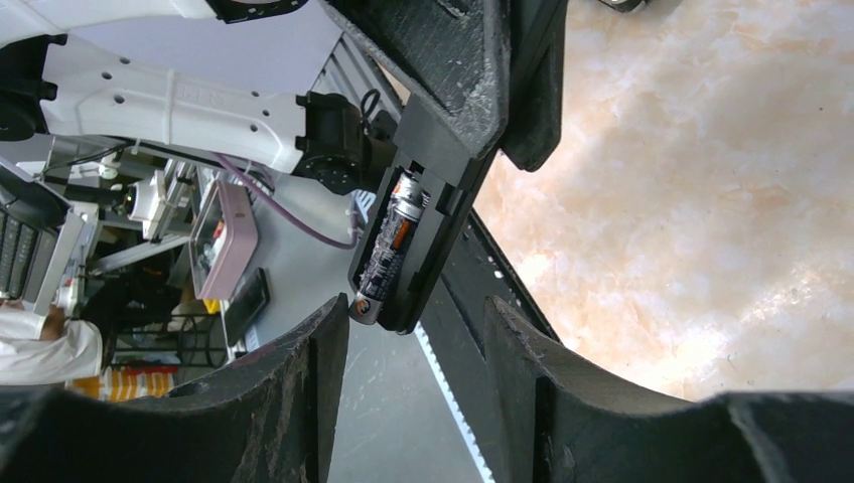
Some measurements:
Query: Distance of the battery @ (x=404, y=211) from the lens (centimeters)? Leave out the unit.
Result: 13.6
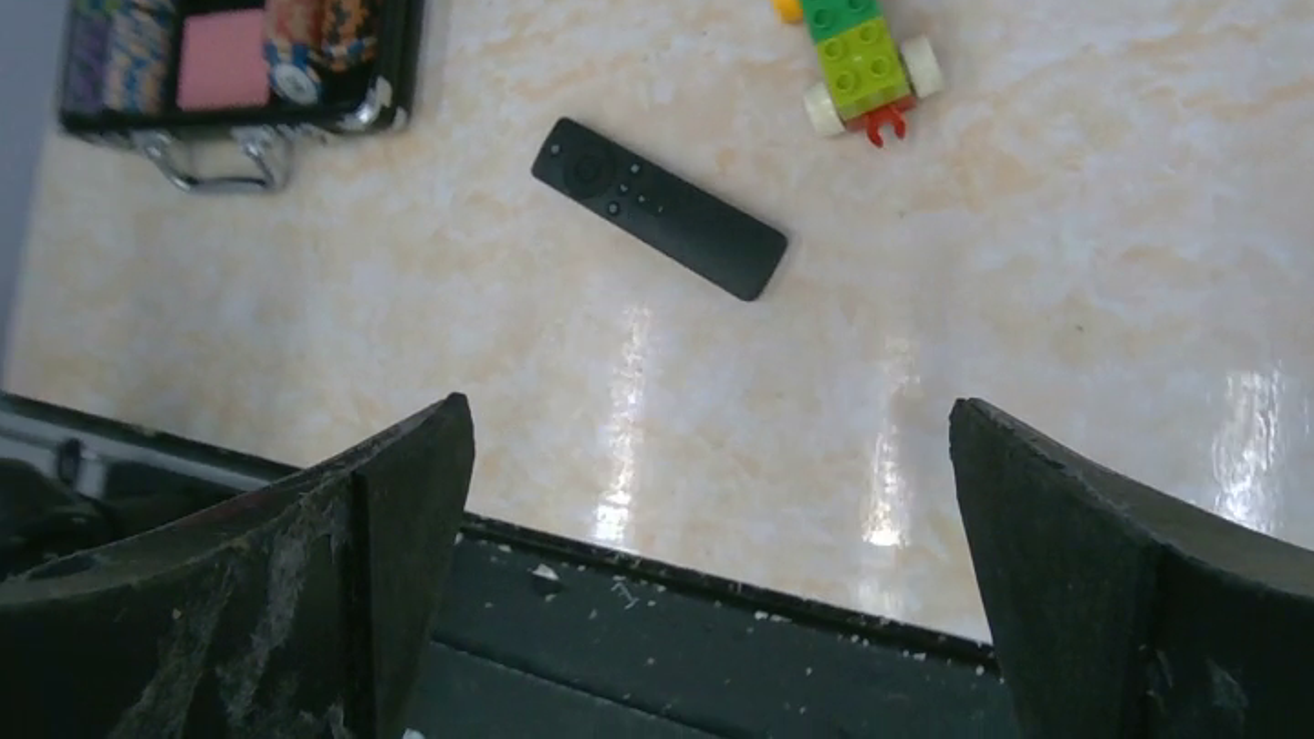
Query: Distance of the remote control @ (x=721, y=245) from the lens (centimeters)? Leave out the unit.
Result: 39.3
